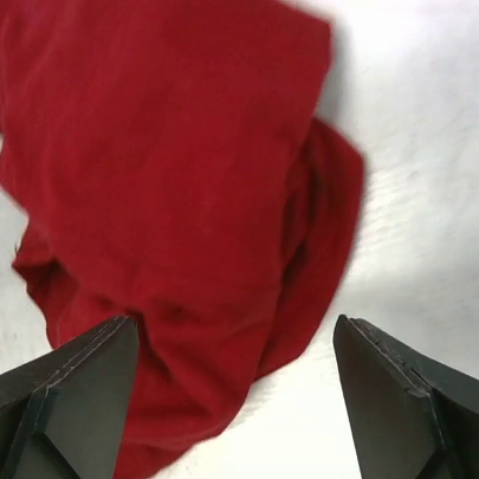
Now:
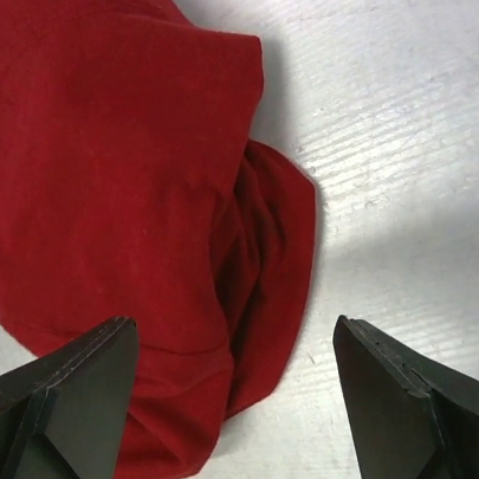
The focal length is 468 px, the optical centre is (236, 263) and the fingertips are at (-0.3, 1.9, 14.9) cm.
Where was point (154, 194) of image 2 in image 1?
[241, 130]
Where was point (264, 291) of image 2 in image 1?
[308, 251]
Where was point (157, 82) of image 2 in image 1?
[252, 34]
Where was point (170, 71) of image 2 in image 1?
[263, 28]
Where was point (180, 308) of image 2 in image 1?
[246, 242]
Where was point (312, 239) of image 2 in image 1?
[356, 207]
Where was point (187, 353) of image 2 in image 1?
[247, 287]
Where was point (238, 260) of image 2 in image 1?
[293, 214]
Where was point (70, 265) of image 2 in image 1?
[140, 195]
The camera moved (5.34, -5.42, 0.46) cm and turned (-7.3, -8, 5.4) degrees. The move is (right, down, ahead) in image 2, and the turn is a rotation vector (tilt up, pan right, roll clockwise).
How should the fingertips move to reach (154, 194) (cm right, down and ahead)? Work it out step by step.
Match in image 1: (241, 130)
Lens distortion: small
With the camera's turn undone = (241, 130) rotated by (7.3, 8, -5.4) degrees = (292, 58)
Disparity in x = 292 - 154 = 138 px
Pixels from centre = 292 - 236 = 56 px
Depth = (focal length × move right - pixels from centre × move ahead) / disparity = (468 × 5.34 - 56 × 0.46) / 138 = (2499.12 - 25.76) / 138 = 2473.36 / 138 = 17.9 cm
Right of the camera = (x - centre x) × depth / focal length = (154 - 236) × 17.9 / 468 = -3.1 cm
Down from the camera = (y - centre y) × depth / focal length = (194 - 263) × 17.9 / 468 = -2.6 cm
From the fingertips = (right, down, depth) - fingertips = (-3.1, -2.6, 17.9) - (-0.3, 1.9, 14.9) = (-2.8, -4.5, 3.0) cm
Would closing now pinch that exact spot? no
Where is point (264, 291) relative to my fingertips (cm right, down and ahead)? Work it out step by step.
Match in image 1: (308, 251)
Lens distortion: small
With the camera's turn undone = (308, 251) rotated by (7.3, 8, -5.4) degrees = (374, 179)
Disparity in y = 179 - 291 = -112 px
Pixels from centre = 179 - 263 = -84 px
Depth = (focal length × move down - pixels from centre × move ahead) / disparity = (468 × (-5.42) - (-84) × 0.46) / (-112) = (-2536.56 - (-38.64)) / (-112) = -2497.92 / (-112) = 22.3 cm
Right of the camera = (x - centre x) × depth / focal length = (264 - 236) × 22.3 / 468 = 1.3 cm
Down from the camera = (y - centre y) × depth / focal length = (291 - 263) × 22.3 / 468 = 1.3 cm
From the fingertips = (right, down, depth) - fingertips = (1.3, 1.3, 22.3) - (-0.3, 1.9, 14.9) = (1.6, -0.6, 7.4) cm
Would closing now pinch that exact spot? no
